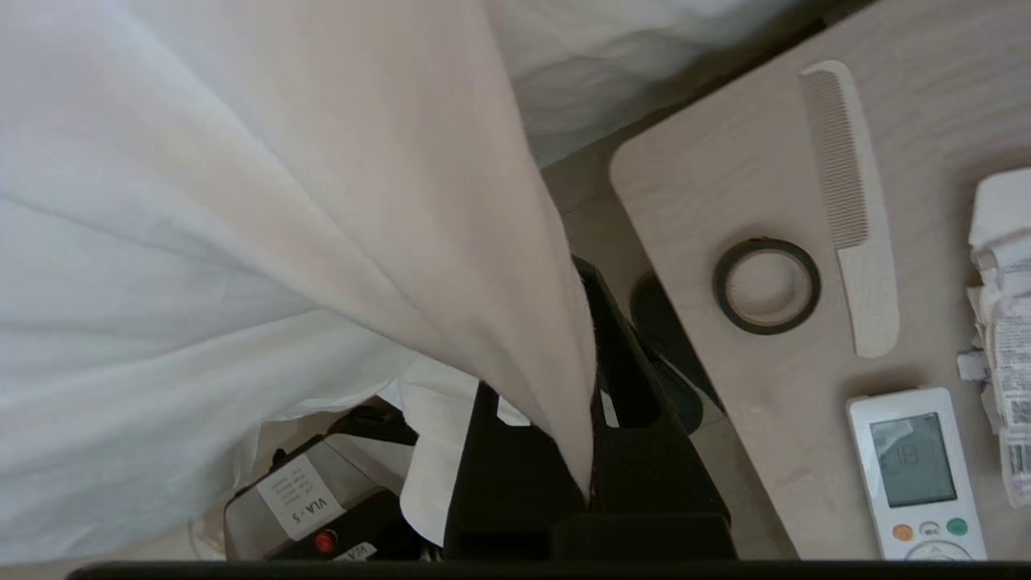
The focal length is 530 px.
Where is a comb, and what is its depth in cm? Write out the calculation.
Position in the image: (850, 209)
Edges: (825, 61), (884, 355)
Size in the image = sqrt((884 - 825)**2 + (355 - 61)**2) = 300 px
True size ~ 18.1 cm
Depth = focal length * true size / size in the image = 530 * 18.1 / 300 = 32.0 cm
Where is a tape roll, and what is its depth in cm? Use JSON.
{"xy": [765, 285], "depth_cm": 32.5}
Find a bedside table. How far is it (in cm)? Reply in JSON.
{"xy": [724, 161], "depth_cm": 31.8}
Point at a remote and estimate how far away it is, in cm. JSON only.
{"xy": [917, 472], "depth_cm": 33.2}
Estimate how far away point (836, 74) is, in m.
0.300
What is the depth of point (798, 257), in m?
0.317
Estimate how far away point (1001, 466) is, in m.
0.325
